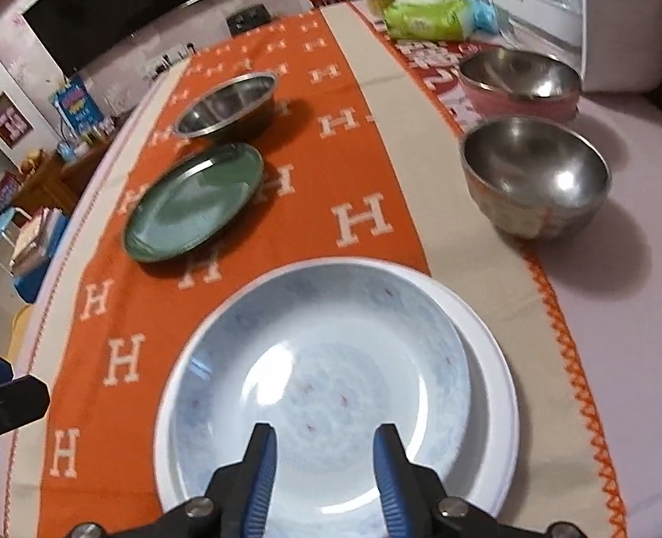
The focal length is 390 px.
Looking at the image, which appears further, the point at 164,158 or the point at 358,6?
the point at 358,6

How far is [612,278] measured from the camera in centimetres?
21.8

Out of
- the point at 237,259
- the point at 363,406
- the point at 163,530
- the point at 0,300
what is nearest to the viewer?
the point at 163,530

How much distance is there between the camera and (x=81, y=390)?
29.1 centimetres

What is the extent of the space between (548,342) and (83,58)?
261.5 centimetres

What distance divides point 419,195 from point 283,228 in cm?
11.9

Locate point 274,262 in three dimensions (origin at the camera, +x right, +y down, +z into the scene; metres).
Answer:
(-0.045, -0.006, 0.310)

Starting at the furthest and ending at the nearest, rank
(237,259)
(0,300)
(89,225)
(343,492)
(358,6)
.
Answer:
(0,300), (358,6), (89,225), (237,259), (343,492)

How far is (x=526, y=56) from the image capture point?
317 millimetres

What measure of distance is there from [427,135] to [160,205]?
0.995 feet

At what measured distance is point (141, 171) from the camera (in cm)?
51.8

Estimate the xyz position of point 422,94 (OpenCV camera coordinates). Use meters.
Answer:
(0.108, -0.214, 0.421)

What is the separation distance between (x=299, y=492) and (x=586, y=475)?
0.163 metres

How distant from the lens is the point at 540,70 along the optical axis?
30.8cm

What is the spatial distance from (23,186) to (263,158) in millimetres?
2371

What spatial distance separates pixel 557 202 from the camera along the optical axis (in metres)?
0.237

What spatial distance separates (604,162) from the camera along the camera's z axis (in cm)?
21.3

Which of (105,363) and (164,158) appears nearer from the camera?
(105,363)

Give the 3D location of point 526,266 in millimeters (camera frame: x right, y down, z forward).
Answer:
(135, -6, 242)

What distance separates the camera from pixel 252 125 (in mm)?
436

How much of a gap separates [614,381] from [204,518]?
0.228 metres

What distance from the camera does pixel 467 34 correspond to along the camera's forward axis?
51.0 cm

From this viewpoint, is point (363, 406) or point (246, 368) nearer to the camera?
point (363, 406)
